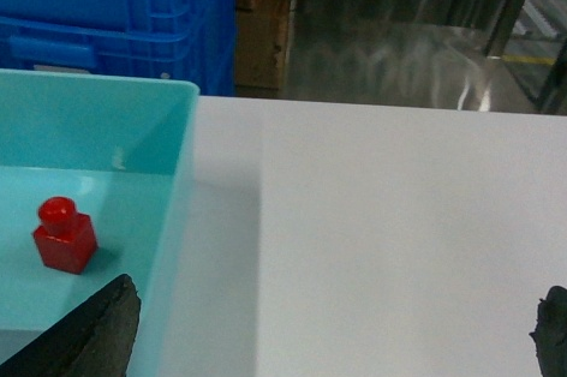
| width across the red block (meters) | 0.042 |
